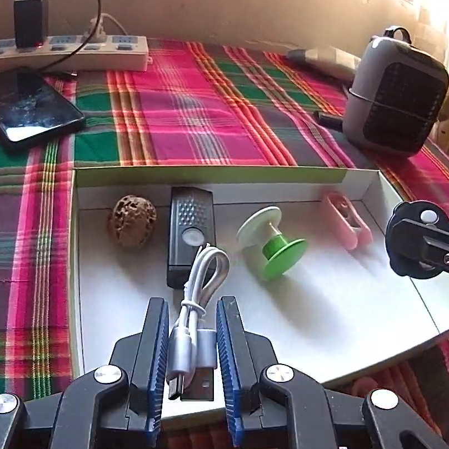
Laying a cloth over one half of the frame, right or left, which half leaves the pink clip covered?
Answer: right
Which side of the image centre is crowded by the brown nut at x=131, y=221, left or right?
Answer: left
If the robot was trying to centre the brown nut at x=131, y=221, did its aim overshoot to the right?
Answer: yes
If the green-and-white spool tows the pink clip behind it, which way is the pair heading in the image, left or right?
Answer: left
